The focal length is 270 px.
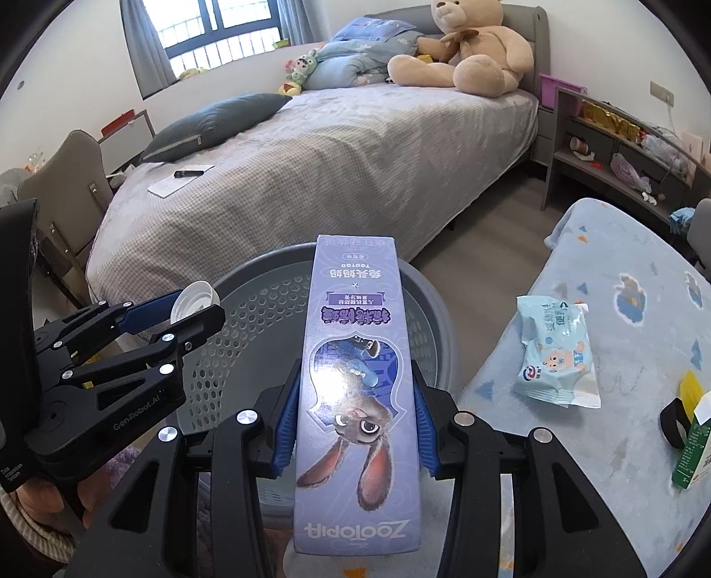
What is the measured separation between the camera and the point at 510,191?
1126mm

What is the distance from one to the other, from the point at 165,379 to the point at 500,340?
0.767ft

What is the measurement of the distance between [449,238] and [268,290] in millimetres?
818

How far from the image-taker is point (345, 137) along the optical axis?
47.0cm

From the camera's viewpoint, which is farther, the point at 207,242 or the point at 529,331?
the point at 207,242

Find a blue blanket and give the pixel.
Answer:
[622, 311]

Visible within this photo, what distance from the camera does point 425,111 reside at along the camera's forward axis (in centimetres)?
55.7

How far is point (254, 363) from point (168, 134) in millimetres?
747

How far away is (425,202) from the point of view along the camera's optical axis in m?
0.70

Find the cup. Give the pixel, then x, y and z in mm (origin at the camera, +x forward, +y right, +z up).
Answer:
(193,303), at (172, -117, -4)

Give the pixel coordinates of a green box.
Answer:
(693, 449)

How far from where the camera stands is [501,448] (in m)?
0.07

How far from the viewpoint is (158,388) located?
3.20 inches

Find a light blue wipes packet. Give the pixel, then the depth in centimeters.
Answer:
(556, 351), 15.9 centimeters

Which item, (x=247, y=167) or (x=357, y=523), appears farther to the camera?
(x=247, y=167)

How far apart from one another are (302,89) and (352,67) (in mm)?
468

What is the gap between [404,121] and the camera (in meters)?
0.53

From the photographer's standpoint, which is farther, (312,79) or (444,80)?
(312,79)

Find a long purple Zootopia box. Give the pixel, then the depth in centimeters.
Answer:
(356,347), 10.7 centimeters

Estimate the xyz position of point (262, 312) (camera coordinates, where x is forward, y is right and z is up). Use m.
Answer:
(0.315, -0.113, -0.017)

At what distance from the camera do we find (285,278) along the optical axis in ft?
0.99

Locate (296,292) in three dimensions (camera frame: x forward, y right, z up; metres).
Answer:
(0.319, -0.071, 0.007)
